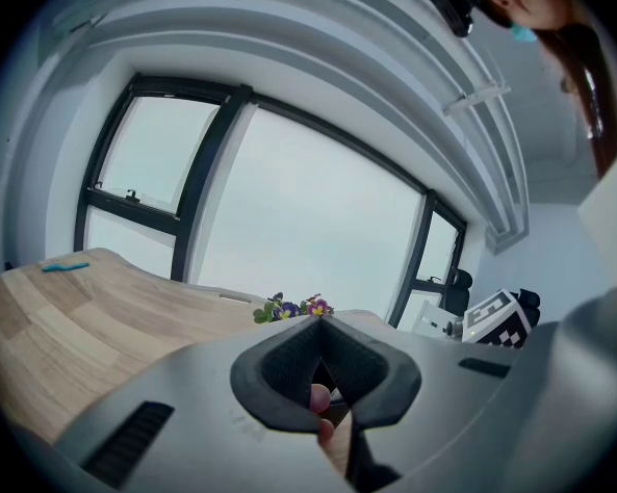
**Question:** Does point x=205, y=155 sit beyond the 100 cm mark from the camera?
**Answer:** No

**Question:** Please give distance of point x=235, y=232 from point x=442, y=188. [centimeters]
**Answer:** My estimate is 163.1 cm.

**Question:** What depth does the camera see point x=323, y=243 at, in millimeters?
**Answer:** The depth is 1006 mm.

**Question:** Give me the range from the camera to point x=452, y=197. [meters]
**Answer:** About 1.079 m from the camera.

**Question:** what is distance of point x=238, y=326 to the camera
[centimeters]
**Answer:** I'd estimate 40.4 cm.

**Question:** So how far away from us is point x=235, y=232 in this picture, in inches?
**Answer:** About 33.7 in.

